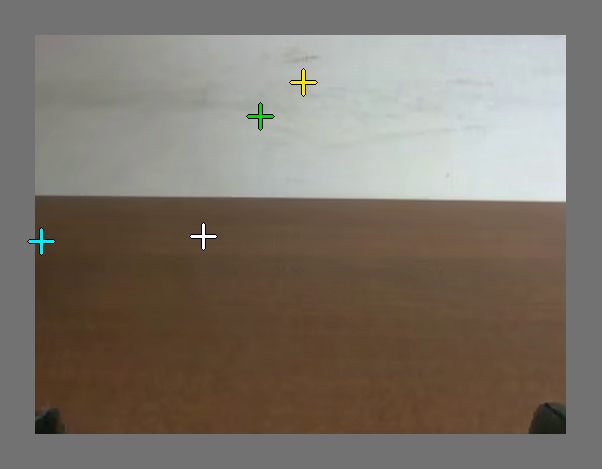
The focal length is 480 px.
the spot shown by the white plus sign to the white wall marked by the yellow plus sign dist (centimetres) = 21.3
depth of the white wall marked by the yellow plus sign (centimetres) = 57.0
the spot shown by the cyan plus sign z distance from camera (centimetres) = 54.0
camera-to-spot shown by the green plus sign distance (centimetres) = 59.1
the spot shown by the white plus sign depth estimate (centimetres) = 54.2
